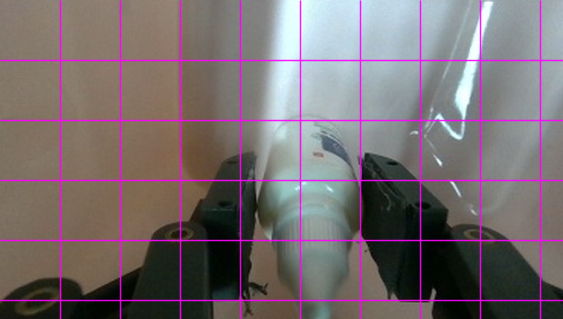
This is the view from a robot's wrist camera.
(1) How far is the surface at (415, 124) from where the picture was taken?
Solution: 13.2 cm.
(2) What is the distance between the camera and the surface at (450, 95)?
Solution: 12.6 cm.
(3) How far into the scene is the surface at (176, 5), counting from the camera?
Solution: 11.9 cm.
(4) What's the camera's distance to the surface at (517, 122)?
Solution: 12.8 cm.
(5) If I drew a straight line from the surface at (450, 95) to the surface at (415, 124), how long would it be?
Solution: 1.6 cm.
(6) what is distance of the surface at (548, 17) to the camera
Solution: 11.2 cm.
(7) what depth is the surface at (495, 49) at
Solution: 11.8 cm.
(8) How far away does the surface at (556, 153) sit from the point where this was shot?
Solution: 12.7 cm.
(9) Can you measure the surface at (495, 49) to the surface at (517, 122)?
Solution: 3.1 cm.
